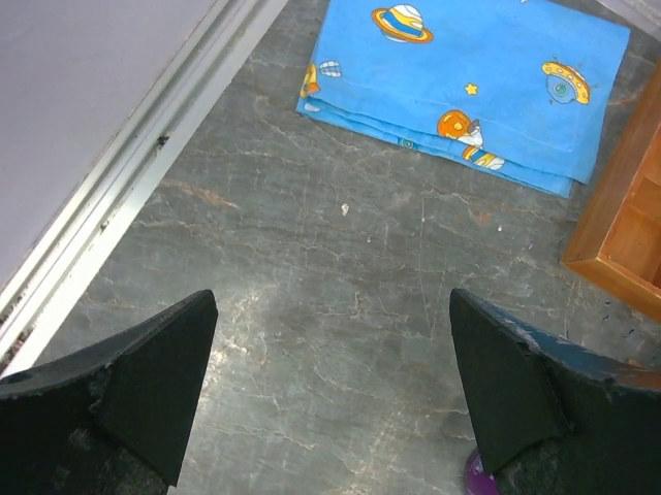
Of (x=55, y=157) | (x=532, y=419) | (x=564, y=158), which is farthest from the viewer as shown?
(x=564, y=158)

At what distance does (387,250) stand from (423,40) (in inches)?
7.83

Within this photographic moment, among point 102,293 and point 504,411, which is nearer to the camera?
point 504,411

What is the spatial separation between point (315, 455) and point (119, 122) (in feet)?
1.081

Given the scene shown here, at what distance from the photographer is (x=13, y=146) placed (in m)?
0.268

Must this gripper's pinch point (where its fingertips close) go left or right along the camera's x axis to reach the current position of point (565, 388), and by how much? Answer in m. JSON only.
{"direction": "right", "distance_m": 0.045}

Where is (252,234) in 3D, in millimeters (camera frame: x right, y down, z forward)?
(-72, -10, 346)

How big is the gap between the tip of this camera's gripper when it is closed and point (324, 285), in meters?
0.199

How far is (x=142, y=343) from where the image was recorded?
9.5 centimetres

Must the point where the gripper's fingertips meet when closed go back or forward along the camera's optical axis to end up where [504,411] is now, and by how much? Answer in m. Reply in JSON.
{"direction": "back", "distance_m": 0.049}

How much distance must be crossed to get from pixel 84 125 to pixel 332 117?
0.201 metres

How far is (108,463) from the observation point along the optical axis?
7.9 cm

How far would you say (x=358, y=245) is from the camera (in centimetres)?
35.4

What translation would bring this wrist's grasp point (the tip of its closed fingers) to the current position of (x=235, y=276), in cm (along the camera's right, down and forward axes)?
(-8.3, 0.6, 19.2)

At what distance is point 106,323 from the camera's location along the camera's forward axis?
32.7 cm

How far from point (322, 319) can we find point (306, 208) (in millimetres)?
97

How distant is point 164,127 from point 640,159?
0.412 metres

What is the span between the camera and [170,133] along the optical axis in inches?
13.80

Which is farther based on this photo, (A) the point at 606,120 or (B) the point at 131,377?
(A) the point at 606,120

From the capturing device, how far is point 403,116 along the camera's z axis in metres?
0.362

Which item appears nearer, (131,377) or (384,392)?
(131,377)

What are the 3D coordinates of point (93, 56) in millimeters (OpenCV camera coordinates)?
(-173, -136, 284)

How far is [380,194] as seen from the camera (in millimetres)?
362

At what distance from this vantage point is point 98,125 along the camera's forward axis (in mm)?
327

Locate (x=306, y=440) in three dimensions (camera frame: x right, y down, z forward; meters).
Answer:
(-0.025, 0.160, 0.331)

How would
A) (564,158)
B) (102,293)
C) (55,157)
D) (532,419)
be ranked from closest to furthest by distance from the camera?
(532,419) → (55,157) → (102,293) → (564,158)

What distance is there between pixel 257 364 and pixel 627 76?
1.480 feet
